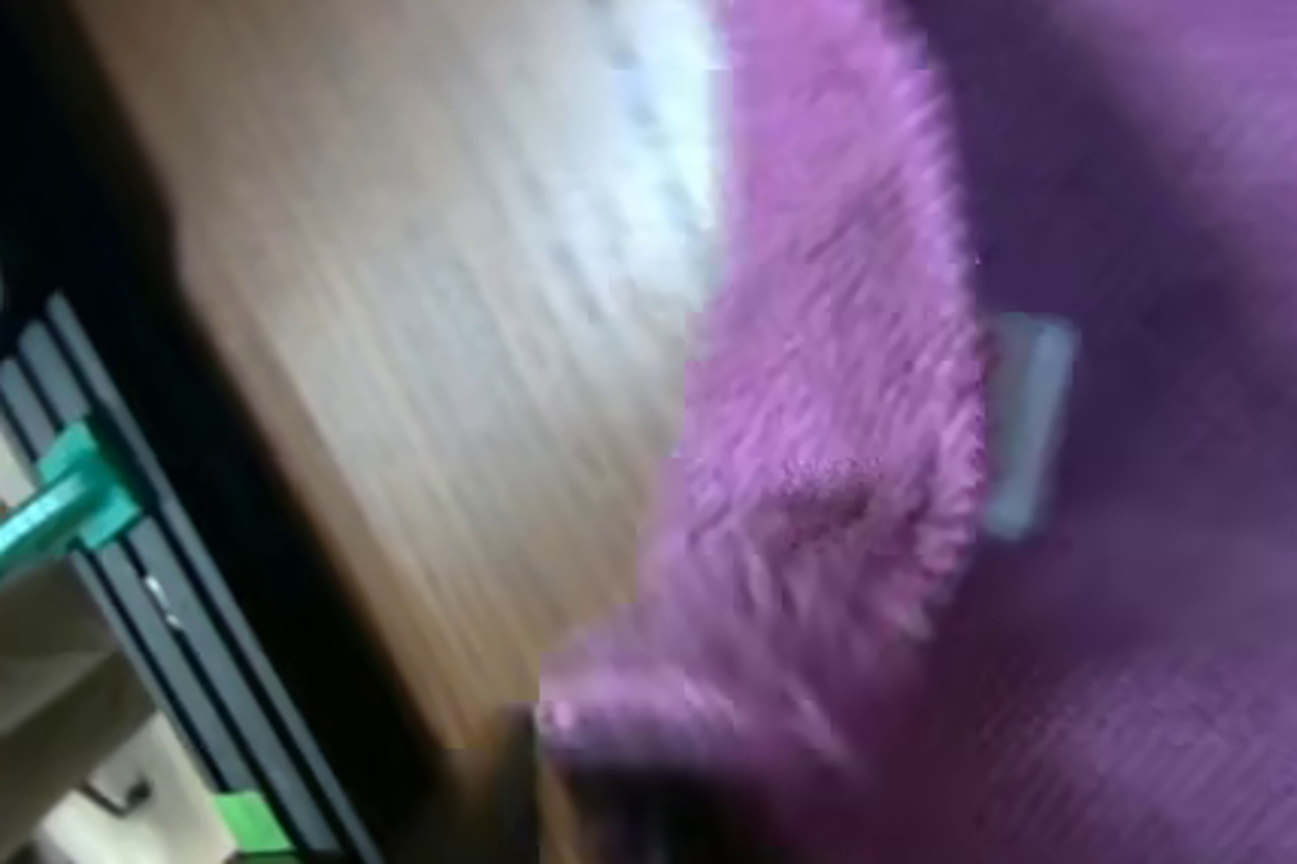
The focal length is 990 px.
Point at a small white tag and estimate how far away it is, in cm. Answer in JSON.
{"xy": [1034, 344], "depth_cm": 9.9}
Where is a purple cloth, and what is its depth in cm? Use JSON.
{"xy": [1156, 738], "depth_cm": 10.4}
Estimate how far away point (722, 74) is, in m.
0.112
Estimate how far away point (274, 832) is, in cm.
21.8
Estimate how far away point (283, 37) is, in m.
0.153
